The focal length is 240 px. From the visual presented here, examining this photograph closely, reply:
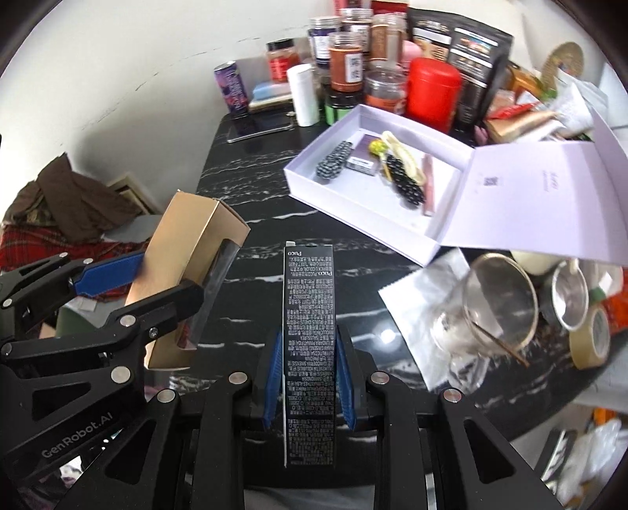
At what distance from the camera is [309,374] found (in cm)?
10.2

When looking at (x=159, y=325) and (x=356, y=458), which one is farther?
(x=356, y=458)

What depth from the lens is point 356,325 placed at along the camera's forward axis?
0.879 ft

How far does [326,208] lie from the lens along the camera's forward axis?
12.74 inches

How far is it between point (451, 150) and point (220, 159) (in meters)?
0.43

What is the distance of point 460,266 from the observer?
0.892 ft

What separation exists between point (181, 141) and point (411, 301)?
73.9 cm

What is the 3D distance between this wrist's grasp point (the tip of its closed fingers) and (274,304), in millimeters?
169

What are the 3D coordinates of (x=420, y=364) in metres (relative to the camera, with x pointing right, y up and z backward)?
(0.125, -0.109, -0.237)

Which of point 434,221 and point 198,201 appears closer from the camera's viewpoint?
point 198,201

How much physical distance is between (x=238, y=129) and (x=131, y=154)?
459 millimetres

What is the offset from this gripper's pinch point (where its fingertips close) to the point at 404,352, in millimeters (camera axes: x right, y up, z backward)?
(106, -59, -118)

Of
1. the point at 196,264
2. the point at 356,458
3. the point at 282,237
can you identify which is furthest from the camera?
the point at 282,237

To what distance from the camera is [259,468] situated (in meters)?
0.21

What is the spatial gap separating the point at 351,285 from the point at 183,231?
0.21 m

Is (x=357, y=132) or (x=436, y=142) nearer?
(x=436, y=142)

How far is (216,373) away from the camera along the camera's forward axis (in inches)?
10.39

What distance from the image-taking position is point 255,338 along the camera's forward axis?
0.910 ft

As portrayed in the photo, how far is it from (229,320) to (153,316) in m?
0.21

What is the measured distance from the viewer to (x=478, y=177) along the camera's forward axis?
9.59 inches

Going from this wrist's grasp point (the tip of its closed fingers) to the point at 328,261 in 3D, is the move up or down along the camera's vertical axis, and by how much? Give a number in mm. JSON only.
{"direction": "up", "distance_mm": 40}

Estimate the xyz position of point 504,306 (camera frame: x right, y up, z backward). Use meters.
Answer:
(0.222, -0.044, -0.206)

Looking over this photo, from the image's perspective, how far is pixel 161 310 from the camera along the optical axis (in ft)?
0.30

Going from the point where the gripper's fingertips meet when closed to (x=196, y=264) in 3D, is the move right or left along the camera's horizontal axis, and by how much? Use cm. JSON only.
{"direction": "left", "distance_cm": 5.8}

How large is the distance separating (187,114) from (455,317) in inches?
29.08

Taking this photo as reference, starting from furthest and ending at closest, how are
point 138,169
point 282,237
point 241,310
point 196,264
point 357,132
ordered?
point 138,169
point 357,132
point 282,237
point 241,310
point 196,264

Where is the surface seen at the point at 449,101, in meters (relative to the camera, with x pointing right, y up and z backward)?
(0.247, 0.294, -0.298)
